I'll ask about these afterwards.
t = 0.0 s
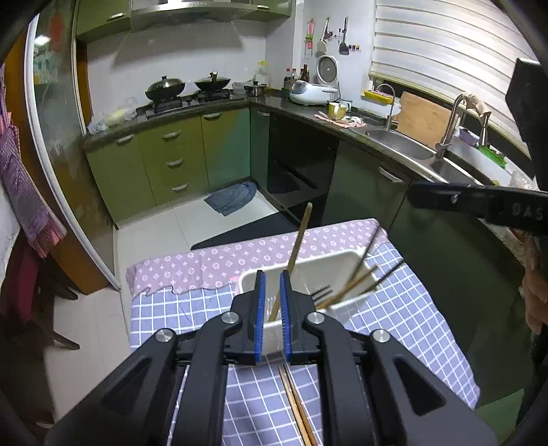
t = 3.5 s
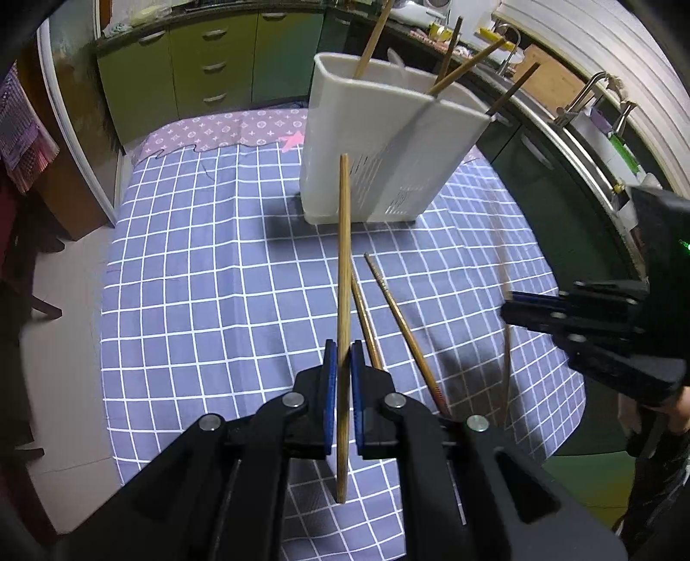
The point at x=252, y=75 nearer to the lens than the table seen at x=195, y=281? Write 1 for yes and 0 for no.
0
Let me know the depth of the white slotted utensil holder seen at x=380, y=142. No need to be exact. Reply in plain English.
Measured from the camera, the white slotted utensil holder seen at x=380, y=142 is 18 cm away.
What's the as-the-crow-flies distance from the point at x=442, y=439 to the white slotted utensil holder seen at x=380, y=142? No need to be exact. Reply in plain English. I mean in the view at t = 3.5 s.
The Euclidean distance from the point at x=442, y=439 to the white slotted utensil holder seen at x=380, y=142 measures 19 cm.
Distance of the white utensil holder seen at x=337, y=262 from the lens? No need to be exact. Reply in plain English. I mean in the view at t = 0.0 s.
The white utensil holder seen at x=337, y=262 is at a depth of 25 cm.
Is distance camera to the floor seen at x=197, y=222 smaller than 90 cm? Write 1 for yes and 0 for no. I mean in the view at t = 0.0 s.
0
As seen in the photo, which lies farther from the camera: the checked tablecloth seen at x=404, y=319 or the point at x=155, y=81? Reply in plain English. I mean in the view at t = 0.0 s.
Of the two, the checked tablecloth seen at x=404, y=319 and the point at x=155, y=81, the farther is the point at x=155, y=81.
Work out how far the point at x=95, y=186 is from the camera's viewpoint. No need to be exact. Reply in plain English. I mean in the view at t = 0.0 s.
The depth of the point at x=95, y=186 is 115 cm.
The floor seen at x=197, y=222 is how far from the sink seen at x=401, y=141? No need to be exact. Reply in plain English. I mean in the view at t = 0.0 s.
The sink seen at x=401, y=141 and the floor seen at x=197, y=222 sit about 151 cm from each other.
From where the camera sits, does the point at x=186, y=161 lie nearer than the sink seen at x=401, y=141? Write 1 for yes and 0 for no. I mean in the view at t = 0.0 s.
0
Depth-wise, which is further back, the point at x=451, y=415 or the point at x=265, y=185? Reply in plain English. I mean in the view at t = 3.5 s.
When the point at x=451, y=415 and the point at x=265, y=185 are compared by camera distance, the farther is the point at x=265, y=185.
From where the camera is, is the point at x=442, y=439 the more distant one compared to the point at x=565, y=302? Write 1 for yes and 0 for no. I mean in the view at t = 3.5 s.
0
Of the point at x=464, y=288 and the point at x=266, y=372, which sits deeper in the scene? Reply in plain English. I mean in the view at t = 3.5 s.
Of the point at x=464, y=288 and the point at x=266, y=372, the camera is farther from the point at x=464, y=288.
